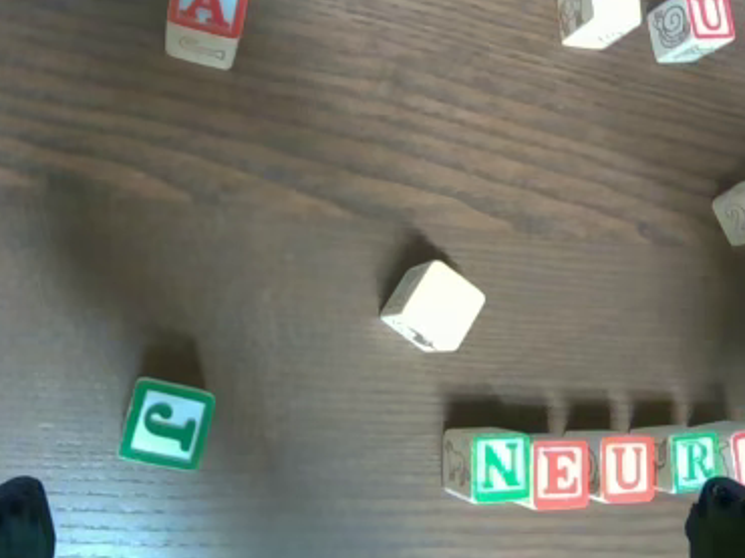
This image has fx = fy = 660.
**From the viewpoint of someone looking back toward the camera, is the green cube @ column 170, row 413 right of the pale-sided cube @ column 433, row 305?
1) no
2) yes**
2

**From the camera's viewpoint, would 'go left of the green cube @ column 170, row 413' be a good hint for finding the pale-sided cube @ column 433, row 305?
1) no
2) yes**
1

**A scan reads the image's pixels row by row starting from the bottom. Which does it reach first, the green cube @ column 170, row 413 or the pale-sided cube @ column 433, row 305?
1) the green cube
2) the pale-sided cube**
1

